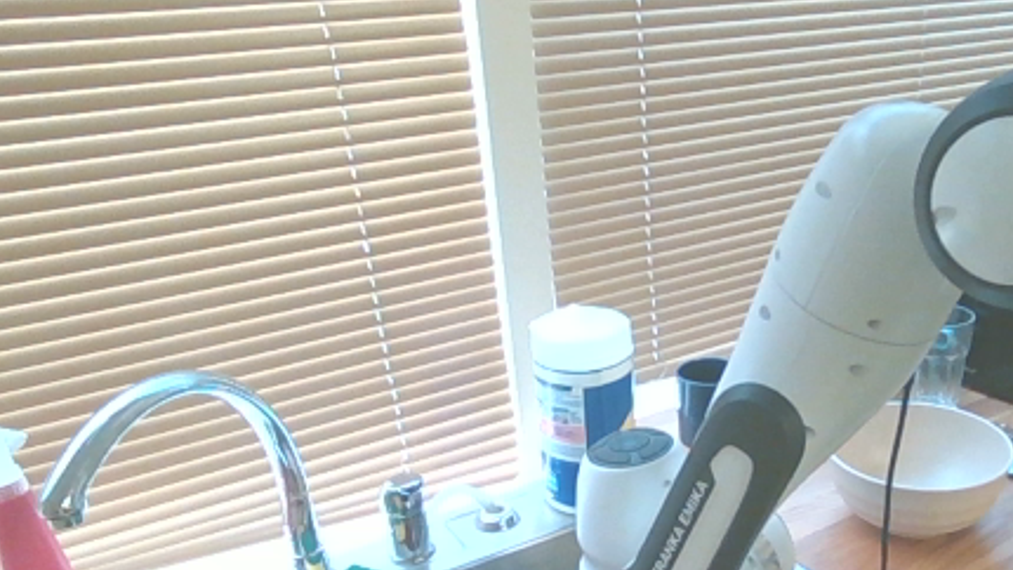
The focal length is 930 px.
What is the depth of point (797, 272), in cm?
52.9
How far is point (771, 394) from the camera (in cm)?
53.8
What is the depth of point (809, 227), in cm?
52.0
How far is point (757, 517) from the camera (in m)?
0.555
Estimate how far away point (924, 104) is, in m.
0.500
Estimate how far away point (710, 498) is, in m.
0.564
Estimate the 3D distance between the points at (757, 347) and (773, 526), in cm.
19.8
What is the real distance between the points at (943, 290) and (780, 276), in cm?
9.1
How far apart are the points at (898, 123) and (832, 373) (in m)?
0.140
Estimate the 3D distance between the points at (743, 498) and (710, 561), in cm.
5.2
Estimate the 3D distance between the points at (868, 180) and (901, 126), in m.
0.032
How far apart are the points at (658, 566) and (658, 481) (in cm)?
11.1
